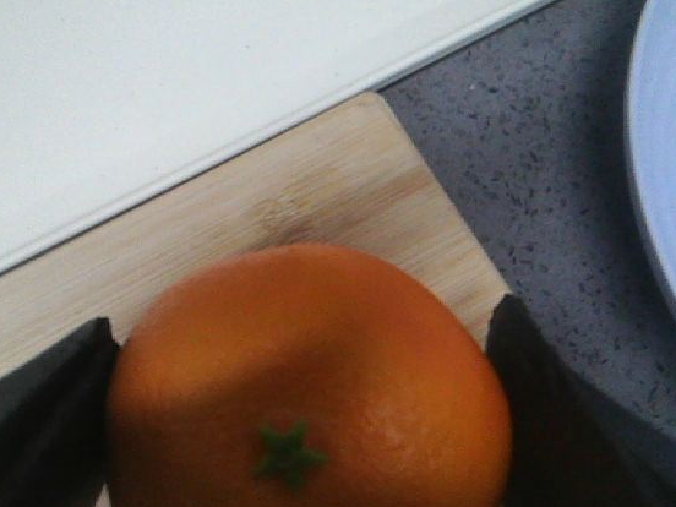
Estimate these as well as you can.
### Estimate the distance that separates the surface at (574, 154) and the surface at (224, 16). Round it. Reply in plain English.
I'd say 12 cm.

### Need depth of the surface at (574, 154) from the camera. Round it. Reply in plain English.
Somewhere near 19 cm.

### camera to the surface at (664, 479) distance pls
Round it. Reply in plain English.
Close to 7 cm.

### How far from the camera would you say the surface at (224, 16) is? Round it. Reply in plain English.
About 20 cm from the camera.

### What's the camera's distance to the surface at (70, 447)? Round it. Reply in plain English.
The surface at (70, 447) sits about 9 cm away.

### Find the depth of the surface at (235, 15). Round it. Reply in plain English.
Roughly 20 cm from the viewpoint.

